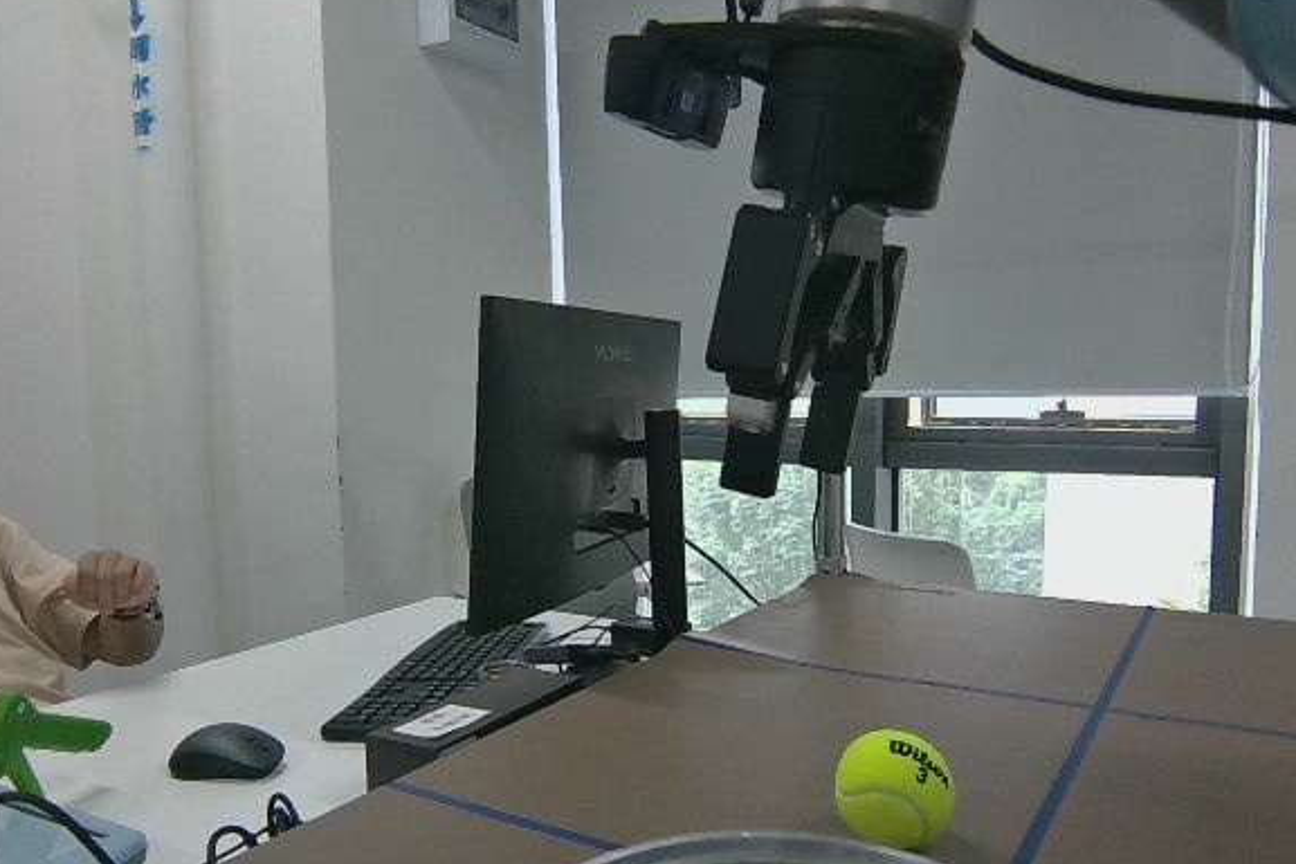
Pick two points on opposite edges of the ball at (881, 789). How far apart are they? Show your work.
Actual size ~ 6.6 cm
Endpoints: (836, 789), (953, 789)
Size in pixels = 953 - 836 = 117 px
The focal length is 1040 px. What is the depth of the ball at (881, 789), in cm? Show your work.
Depth = focal length * actual size / size in pixels = 1040 * 6.6 / 117 = 58.7 cm
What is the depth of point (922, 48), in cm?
36.8
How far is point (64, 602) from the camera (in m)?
1.377
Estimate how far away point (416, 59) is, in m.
2.400
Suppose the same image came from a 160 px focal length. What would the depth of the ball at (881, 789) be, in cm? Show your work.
Depth = focal length * actual size / size in pixels = 160 * 6.6 / 117 = 9.0 cm
